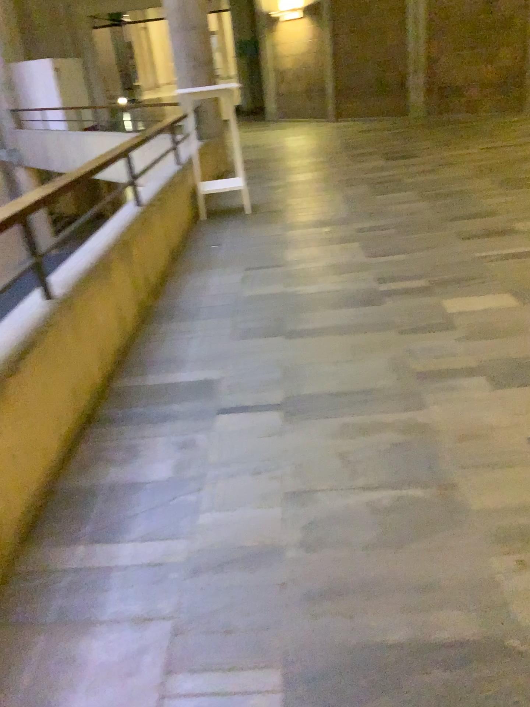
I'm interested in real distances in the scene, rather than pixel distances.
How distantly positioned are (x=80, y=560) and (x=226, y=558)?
480 millimetres

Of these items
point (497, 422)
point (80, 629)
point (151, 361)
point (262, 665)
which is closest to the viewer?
point (262, 665)

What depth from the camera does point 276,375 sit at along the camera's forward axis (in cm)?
286

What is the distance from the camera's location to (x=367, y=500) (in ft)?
6.60

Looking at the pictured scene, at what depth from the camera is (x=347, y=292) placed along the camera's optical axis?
371 cm

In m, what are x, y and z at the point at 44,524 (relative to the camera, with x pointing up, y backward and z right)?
(-0.63, -2.07, -0.77)

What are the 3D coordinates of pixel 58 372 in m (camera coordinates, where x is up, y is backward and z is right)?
(-0.11, -2.44, -0.86)

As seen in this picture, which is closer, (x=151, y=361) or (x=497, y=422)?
(x=497, y=422)

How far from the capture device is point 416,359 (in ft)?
9.31

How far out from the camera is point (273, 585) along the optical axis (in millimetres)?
1729

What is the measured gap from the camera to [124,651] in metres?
1.58

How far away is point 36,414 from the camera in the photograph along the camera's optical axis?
88.7 inches

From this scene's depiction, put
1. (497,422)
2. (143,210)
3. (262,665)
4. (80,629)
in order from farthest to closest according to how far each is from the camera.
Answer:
(143,210)
(497,422)
(80,629)
(262,665)

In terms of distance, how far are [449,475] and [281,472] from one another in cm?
61

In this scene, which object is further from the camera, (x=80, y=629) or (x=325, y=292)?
(x=325, y=292)

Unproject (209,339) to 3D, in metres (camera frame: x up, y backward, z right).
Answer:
(0.03, -3.31, -0.30)

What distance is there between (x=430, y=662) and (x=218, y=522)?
0.81 m

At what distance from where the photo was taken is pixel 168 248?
4516 mm

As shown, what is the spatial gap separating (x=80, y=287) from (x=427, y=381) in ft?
5.52

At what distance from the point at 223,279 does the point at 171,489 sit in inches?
89.2

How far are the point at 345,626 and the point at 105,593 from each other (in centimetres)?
72

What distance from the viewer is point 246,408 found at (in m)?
2.63
